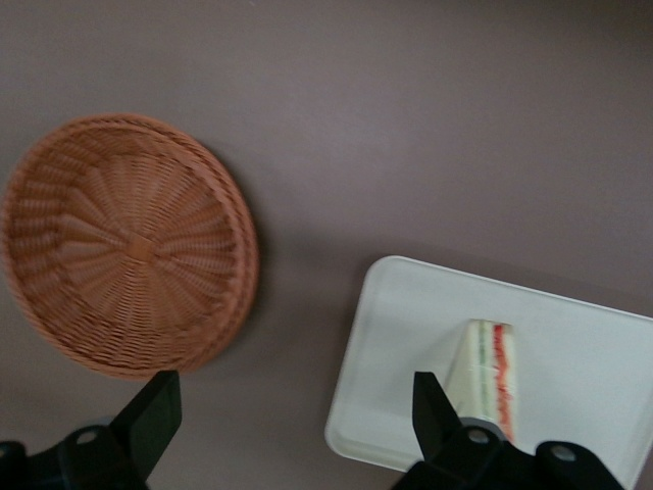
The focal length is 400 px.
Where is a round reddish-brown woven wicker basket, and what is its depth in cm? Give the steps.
Position in the image: (130, 244)
Endpoints: (130, 114), (130, 378)
Span in the image = 378 - 114 = 264 px
Actual span ≈ 28.8 cm
Depth = focal length * actual span / span in the image = 400 * 28.8 / 264 = 43.6 cm
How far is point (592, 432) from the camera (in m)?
0.476
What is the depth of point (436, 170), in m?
0.442
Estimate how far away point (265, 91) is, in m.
0.441
